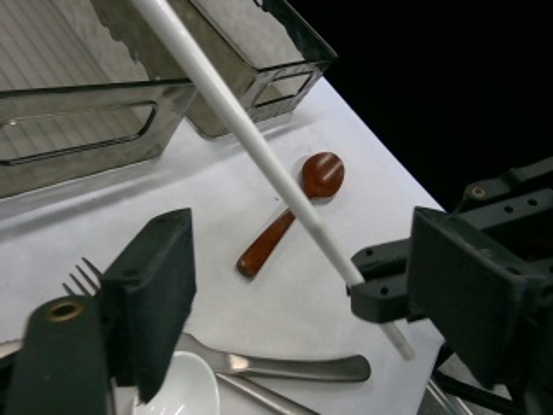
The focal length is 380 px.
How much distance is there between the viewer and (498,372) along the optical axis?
0.226 ft

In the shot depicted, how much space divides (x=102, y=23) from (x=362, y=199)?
284 millimetres

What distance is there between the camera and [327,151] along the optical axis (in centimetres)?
41.9

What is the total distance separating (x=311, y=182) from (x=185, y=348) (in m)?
0.191

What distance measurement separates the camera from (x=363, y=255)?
160mm

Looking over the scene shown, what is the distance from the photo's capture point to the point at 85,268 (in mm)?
199

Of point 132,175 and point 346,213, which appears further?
point 346,213

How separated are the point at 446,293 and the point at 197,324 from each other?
16.6 cm

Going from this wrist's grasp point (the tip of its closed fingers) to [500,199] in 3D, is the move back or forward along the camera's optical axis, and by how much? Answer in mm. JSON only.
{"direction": "forward", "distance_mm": 49}

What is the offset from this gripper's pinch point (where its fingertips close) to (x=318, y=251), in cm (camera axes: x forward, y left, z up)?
(20.1, -2.7, -2.9)

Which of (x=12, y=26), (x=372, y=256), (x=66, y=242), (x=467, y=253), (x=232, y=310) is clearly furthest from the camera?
(x=12, y=26)

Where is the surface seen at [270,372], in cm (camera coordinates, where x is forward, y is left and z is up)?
(21.9, 0.4, -9.7)

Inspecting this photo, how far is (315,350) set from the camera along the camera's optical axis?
0.839ft

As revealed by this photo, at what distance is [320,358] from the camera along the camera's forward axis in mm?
255

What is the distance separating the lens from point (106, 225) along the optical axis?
0.219 m

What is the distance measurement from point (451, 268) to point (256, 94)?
248mm

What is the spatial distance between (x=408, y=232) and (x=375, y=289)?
29.8 centimetres

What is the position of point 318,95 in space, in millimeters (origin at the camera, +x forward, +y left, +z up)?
(486, -55, 144)

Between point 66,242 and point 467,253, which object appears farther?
point 66,242

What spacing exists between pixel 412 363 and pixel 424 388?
1.9 cm

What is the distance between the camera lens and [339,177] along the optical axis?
36.2cm

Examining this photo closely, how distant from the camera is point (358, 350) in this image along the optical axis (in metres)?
0.279

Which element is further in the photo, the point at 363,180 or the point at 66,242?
the point at 363,180

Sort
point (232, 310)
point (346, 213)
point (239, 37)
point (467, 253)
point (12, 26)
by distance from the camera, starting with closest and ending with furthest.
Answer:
point (467, 253) → point (232, 310) → point (12, 26) → point (346, 213) → point (239, 37)

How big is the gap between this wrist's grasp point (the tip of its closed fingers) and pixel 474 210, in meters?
0.089

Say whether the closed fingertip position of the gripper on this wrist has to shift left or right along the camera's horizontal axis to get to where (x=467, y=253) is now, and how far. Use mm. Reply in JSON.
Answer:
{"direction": "right", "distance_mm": 30}

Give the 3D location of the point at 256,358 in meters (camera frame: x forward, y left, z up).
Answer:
(0.220, 0.012, -0.089)
